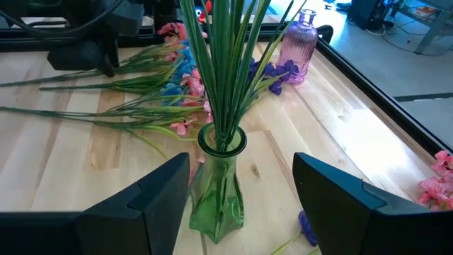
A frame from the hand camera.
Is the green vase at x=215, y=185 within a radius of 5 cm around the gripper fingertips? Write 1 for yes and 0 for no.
0
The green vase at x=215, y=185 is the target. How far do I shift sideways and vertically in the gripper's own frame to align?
left by 1.9 cm, then down by 6.1 cm
